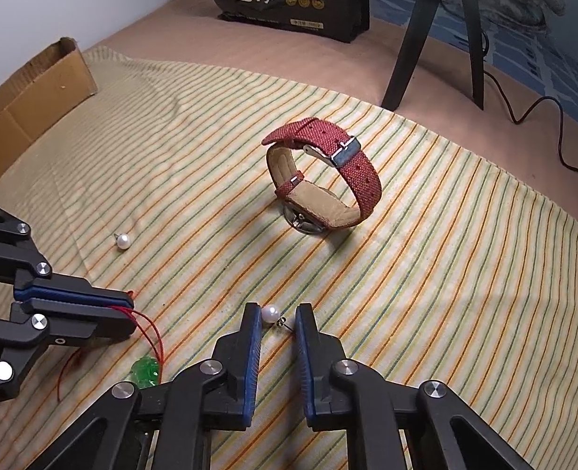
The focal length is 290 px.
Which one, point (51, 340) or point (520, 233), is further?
point (520, 233)

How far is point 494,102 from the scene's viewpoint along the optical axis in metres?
0.23

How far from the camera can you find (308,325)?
101mm

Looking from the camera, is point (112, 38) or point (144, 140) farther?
point (112, 38)

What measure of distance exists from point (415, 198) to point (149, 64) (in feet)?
1.02

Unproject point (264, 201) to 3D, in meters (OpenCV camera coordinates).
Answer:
(-0.014, -0.019, 0.163)

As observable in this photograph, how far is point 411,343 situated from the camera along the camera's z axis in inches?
4.63

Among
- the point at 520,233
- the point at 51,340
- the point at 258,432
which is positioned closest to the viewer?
the point at 51,340

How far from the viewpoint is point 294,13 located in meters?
0.29

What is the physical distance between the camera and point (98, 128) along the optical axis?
8.43 inches

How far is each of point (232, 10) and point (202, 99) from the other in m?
0.25

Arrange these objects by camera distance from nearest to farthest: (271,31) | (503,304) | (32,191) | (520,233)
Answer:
(503,304) < (520,233) < (32,191) < (271,31)

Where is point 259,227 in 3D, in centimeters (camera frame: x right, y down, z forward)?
(-1.6, -0.4, 15.4)

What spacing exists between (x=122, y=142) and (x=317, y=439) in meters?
0.24

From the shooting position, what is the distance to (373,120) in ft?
0.65

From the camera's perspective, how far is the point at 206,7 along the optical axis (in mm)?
400

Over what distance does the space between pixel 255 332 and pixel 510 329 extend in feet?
0.44

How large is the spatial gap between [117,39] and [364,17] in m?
0.42

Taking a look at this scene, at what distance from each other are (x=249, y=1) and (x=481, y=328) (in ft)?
1.44

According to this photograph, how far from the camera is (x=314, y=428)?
0.07 m

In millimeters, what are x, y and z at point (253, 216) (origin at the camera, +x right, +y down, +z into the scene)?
(-19, -10, 158)

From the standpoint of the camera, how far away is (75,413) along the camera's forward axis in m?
0.10
